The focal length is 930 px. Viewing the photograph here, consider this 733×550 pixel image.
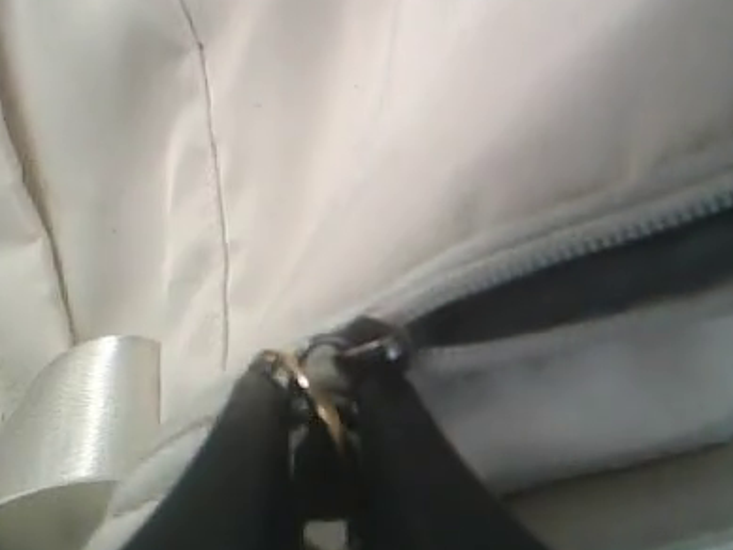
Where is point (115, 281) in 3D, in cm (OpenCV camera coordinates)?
(-7.3, 0.2, 26.9)

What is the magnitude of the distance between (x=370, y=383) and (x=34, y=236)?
7.69 inches

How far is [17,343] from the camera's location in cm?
28.1

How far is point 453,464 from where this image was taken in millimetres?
95

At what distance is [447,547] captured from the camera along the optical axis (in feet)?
0.263

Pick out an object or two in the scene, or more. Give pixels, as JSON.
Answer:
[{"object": "metal zipper ring", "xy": [294, 379]}]

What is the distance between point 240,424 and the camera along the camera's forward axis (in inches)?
4.06

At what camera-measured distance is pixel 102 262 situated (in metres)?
0.271

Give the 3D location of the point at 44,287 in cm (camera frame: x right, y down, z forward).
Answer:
(-9.7, 0.4, 27.7)

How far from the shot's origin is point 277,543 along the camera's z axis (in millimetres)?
101

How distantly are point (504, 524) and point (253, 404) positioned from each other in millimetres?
35

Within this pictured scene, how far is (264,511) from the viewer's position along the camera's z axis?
9.1 cm

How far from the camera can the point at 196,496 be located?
0.089 metres
